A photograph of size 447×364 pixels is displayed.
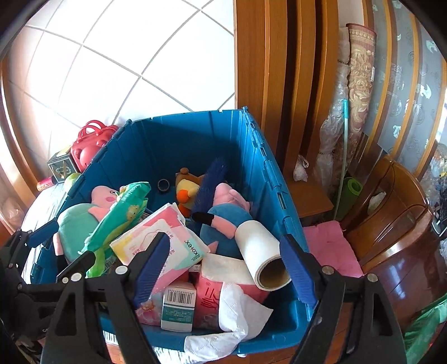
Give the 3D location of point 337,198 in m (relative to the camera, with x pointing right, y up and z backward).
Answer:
(0.806, -0.064, -1.018)

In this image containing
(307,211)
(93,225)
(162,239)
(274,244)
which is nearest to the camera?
(162,239)

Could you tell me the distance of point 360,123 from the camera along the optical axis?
71.4 centimetres

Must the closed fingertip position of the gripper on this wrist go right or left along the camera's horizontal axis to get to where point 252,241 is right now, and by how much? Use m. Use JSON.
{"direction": "right", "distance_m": 0.032}

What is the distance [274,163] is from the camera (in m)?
0.28

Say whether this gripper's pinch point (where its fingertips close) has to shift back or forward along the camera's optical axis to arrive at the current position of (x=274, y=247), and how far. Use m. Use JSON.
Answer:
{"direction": "forward", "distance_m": 0.030}

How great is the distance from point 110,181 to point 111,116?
576mm

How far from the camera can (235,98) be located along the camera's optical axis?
711 millimetres

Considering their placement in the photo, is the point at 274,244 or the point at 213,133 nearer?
the point at 274,244

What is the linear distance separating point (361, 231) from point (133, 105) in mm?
1359

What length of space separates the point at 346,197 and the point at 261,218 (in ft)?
3.35

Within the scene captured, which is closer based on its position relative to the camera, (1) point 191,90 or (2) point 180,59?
(2) point 180,59

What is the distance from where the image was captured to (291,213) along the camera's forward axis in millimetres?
203

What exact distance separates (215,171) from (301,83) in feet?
1.90

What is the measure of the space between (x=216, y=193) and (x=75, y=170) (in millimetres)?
922

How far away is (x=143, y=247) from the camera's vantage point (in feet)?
0.50

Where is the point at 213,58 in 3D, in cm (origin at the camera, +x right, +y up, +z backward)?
(-4.7, 59.7, -61.7)

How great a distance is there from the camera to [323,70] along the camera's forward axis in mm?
552

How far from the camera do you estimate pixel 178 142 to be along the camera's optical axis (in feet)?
1.86

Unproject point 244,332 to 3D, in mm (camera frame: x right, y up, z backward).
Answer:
(19, -122, -108)

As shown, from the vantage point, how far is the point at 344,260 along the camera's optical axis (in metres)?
0.69

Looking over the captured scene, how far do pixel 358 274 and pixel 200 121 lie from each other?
104.1cm

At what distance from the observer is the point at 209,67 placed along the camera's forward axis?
647mm

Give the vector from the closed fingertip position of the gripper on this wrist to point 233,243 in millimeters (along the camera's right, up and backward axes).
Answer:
(14, -39, -103)

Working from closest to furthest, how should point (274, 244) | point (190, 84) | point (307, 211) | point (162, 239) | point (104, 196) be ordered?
point (162, 239)
point (274, 244)
point (104, 196)
point (190, 84)
point (307, 211)

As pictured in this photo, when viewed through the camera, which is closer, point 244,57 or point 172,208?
point 172,208

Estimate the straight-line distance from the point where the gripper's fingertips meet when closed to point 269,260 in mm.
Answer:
52
